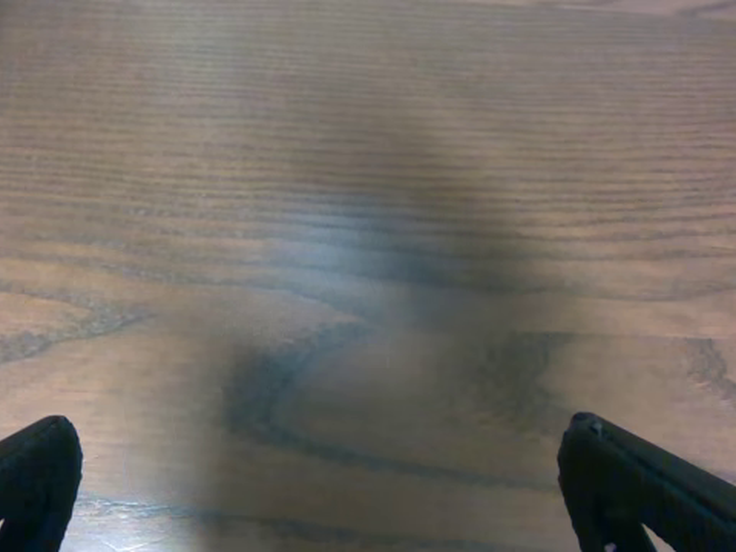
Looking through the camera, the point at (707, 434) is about 18.9 cm away.
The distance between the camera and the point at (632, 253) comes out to 21.6 cm.
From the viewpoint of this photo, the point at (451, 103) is 23.5 cm away.
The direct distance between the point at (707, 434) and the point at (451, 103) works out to 16.5 cm.
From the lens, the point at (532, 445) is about 17.8 cm away.
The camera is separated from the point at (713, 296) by 21.3 cm.
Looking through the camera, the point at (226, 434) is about 16.3 cm away.
